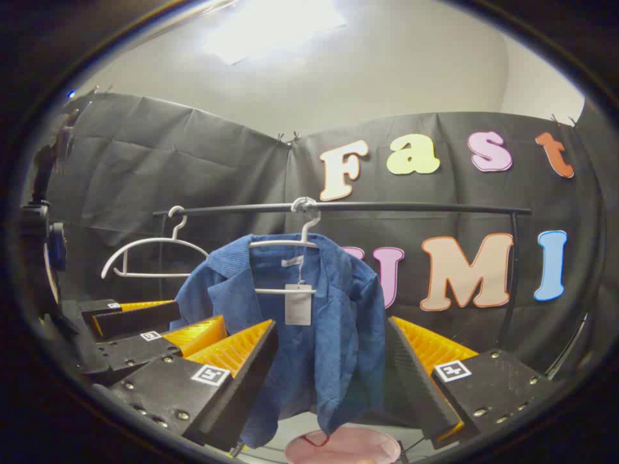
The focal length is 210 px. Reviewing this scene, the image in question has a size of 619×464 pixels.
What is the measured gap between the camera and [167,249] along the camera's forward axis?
2.349ft

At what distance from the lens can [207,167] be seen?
82.5cm

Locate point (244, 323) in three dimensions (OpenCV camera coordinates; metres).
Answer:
(-0.099, 0.151, 0.262)

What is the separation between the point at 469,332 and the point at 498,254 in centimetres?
34.9

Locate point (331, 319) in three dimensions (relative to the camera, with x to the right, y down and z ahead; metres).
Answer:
(0.037, 0.179, 0.335)

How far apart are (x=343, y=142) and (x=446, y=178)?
60.7cm

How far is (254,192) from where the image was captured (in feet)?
3.307

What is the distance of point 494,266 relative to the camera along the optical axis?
48.3cm

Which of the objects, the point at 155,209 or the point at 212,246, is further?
the point at 212,246

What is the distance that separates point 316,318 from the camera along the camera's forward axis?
0.358 m

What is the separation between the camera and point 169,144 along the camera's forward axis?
0.687 metres

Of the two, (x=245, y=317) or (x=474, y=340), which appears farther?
(x=474, y=340)

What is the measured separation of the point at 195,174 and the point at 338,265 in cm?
78.6

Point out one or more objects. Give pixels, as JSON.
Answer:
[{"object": "pink hamper", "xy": [345, 446]}]

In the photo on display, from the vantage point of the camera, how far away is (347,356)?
1.021ft

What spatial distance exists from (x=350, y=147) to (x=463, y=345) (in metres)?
1.171

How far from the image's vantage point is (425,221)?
678 mm
